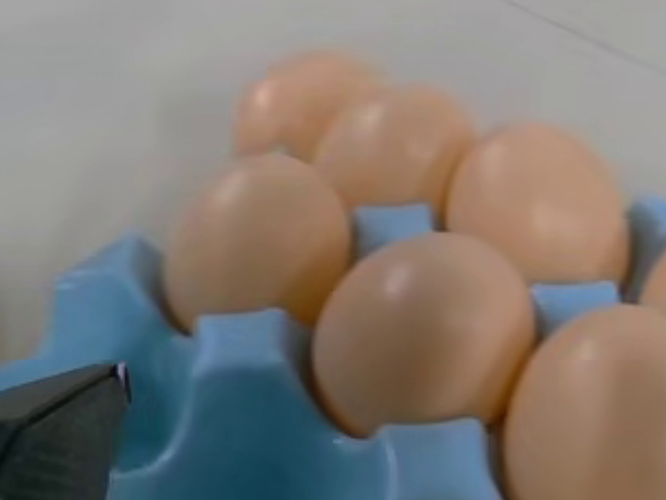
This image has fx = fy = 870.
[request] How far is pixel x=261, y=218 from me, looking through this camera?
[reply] 18.1 centimeters
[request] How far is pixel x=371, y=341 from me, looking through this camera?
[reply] 15.6 centimeters
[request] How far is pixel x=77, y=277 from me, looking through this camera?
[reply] 18.6 centimeters
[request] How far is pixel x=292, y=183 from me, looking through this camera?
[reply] 18.6 centimeters
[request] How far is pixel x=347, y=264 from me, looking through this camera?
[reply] 18.6 centimeters
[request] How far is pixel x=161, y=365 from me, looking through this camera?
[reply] 17.9 centimeters
